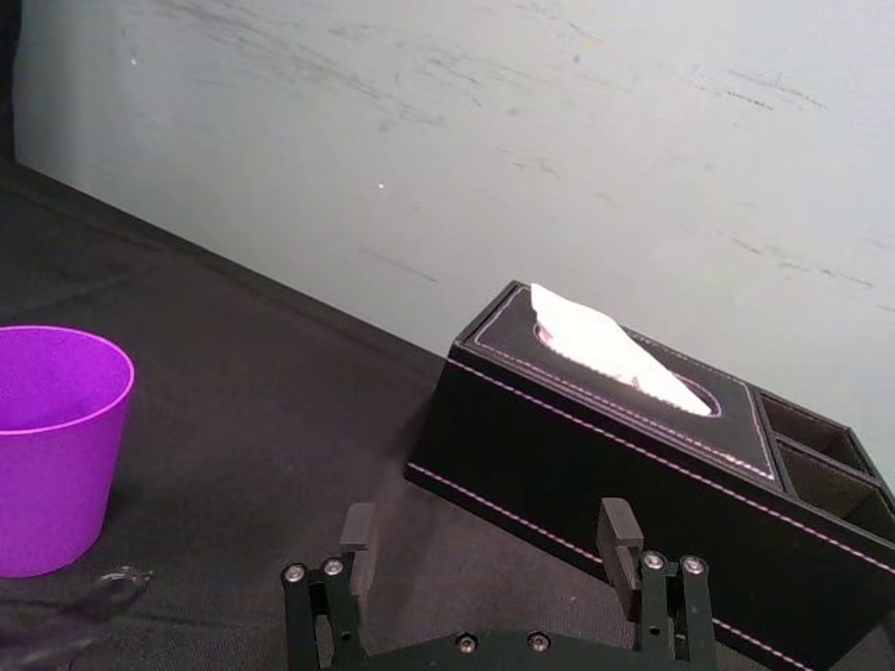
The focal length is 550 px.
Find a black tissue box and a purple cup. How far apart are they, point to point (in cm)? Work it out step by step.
Black tissue box: pixel (762, 488), depth ≈ 25.5 cm
Purple cup: pixel (66, 380), depth ≈ 22.4 cm
Offset in the image plane ≈ 30.8 cm
Depth offset = 25.5 − 22.4 = 3.1 cm
Total distance = √(offset in the image plane² + depth offset²) = √(30.8² + 3.1²) = 31.0 cm
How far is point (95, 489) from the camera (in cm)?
20.7
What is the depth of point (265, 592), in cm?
23.6
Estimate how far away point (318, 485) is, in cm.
29.8
